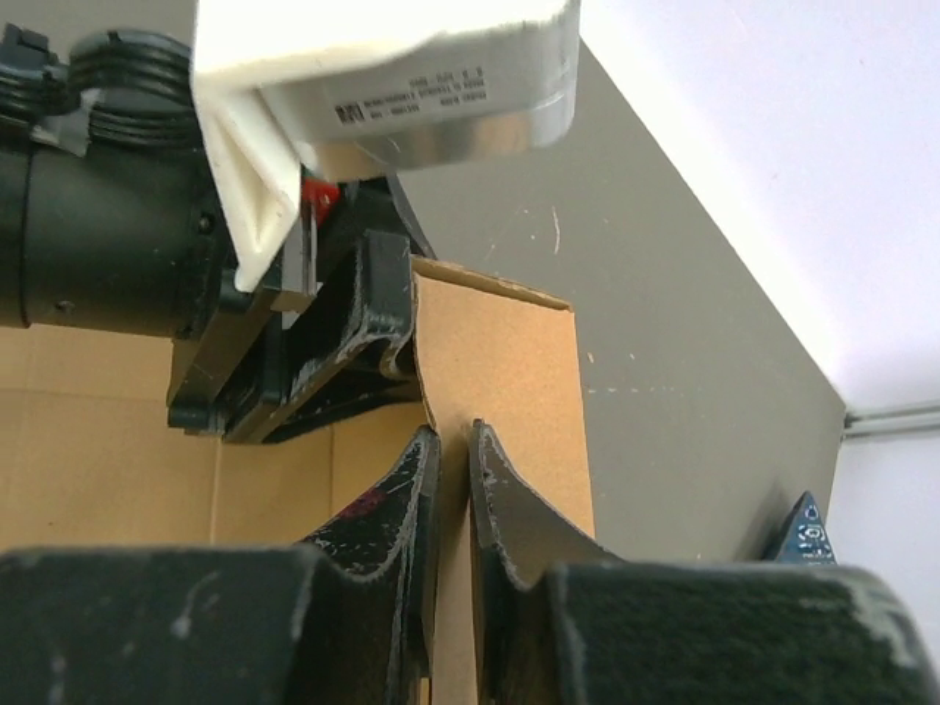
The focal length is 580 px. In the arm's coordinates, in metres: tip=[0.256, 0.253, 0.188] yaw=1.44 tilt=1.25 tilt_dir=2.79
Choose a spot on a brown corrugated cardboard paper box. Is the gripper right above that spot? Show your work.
Brown corrugated cardboard paper box: at (96, 470)
Going straight down, the gripper lands at: (267, 486)
Offset right in the picture ≈ -0.073 m
Offset up in the picture ≈ 0.003 m
Picture right, in the arm's axes = (cos(yaw), sin(yaw)) = (cos(1.44), sin(1.44)) = (0.130, 0.991)
Picture up, in the arm's axes = (-sin(yaw), cos(yaw)) = (-0.991, 0.130)
Move = offset right · picture right + offset up · picture up = -0.073 · (0.130, 0.991) + 0.003 · (-0.991, 0.130) = (-0.012, -0.072) m
Target = tip + move = (0.256, 0.253) + (-0.012, -0.072) = (0.244, 0.181) m
Distance to move = √((-0.012)² + (-0.072)²) = 0.073 m
Lined up (within 0.02 m)? 0.073 ≥ 0.02, so no
